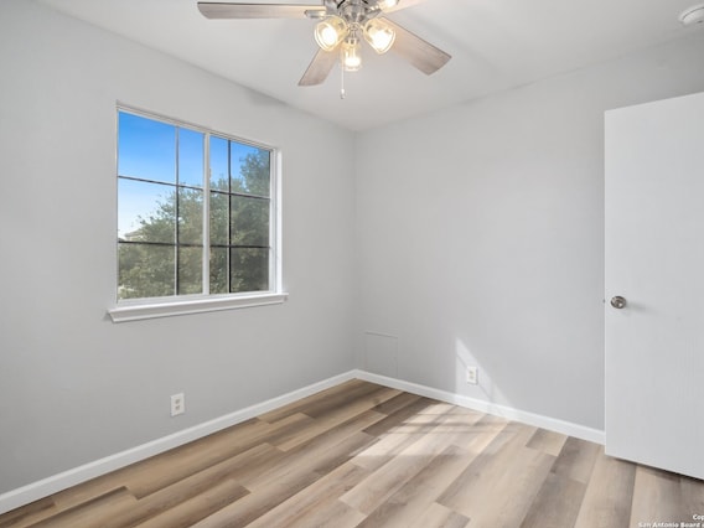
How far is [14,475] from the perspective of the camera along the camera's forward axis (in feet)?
5.93

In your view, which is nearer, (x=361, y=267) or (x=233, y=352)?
(x=233, y=352)

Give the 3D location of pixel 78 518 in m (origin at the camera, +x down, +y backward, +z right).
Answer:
(1.16, -1.74, -1.24)

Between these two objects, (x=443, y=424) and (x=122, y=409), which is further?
(x=443, y=424)

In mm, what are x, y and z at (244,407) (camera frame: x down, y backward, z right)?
(1036, -2787, -778)

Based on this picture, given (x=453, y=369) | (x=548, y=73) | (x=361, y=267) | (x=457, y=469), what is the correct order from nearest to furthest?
(x=457, y=469)
(x=548, y=73)
(x=453, y=369)
(x=361, y=267)

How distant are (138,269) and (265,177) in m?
1.20

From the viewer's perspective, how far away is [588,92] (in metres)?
2.49

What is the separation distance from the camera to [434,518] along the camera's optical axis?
1749 mm

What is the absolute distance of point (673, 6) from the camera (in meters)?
1.91

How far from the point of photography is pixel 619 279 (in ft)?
7.29

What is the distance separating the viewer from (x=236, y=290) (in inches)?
112

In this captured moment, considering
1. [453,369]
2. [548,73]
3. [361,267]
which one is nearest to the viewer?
[548,73]

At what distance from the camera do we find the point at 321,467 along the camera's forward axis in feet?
7.12

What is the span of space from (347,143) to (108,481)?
308 cm

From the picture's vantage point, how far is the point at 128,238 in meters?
2.26

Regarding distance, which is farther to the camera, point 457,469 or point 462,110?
point 462,110

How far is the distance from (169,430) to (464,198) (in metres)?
2.62

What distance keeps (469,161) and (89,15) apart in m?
2.52

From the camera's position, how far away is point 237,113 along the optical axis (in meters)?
2.73

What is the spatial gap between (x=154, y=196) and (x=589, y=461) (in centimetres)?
302

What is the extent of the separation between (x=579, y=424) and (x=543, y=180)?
64.2 inches

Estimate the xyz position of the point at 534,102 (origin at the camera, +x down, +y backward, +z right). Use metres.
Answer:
(-1.12, -2.69, 1.26)
